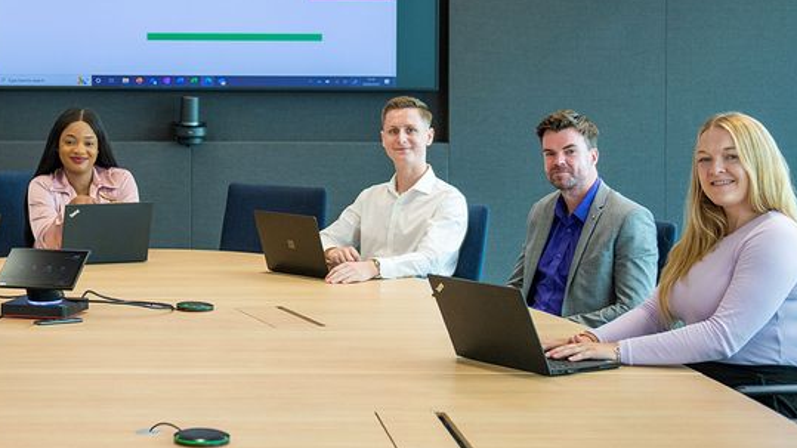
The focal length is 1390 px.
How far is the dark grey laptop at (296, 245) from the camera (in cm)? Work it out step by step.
Opposite edges: (255, 213), (326, 275)
Actual size ~ 33.1 cm
Size in the image = sqrt((326 - 255)**2 + (275 - 213)**2) = 94 px
Depth = focal length * actual size / size in the image = 1390 * 33.1 / 94 = 489.5 cm
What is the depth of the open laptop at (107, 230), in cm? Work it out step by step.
Opposite edges: (61, 236), (151, 233)
Actual size ~ 33.5 cm
Size in the image = sqrt((151 - 61)**2 + (236 - 233)**2) = 90 px
Depth = focal length * actual size / size in the image = 1390 * 33.5 / 90 = 517.4 cm
